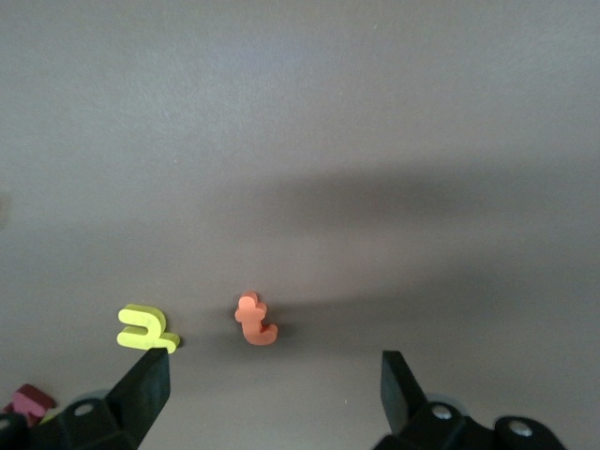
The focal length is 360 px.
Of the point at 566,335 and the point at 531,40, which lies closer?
the point at 531,40

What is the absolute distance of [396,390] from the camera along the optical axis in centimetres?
12.4

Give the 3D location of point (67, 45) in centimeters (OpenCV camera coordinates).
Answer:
(-11.8, -9.1, 18.0)

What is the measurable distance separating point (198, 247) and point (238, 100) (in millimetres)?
81

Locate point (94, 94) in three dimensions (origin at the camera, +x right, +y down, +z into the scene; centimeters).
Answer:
(-10.7, -6.8, 18.5)

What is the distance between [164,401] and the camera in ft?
0.48

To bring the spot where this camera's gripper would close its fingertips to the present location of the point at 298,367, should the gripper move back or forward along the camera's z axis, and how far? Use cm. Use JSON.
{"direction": "forward", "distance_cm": 5.1}

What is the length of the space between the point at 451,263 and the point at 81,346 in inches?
8.69

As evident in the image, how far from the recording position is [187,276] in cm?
20.4

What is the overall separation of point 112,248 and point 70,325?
0.184ft

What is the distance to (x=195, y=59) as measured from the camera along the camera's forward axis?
18.0 centimetres

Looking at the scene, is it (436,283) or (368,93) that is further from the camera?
(436,283)

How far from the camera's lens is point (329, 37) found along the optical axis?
0.18 m

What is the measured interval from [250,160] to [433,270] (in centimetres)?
11.6

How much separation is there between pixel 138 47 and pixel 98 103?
0.116 ft

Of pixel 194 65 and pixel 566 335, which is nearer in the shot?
pixel 194 65

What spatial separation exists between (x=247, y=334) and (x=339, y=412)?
78 mm

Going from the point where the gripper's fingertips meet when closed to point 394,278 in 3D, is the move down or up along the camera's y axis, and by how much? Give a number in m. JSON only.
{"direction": "up", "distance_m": 0.031}

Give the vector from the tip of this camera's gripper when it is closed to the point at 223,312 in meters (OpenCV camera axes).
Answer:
(-0.034, -0.010, 0.045)

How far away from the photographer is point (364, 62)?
179mm

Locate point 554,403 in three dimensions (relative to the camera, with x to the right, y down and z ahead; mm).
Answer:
(152, 107, 216)

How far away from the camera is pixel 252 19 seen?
17.6 cm

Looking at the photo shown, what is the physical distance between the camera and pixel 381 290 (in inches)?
8.01

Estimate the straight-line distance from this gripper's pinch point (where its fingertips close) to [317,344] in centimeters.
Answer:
5.2

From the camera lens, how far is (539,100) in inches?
7.10
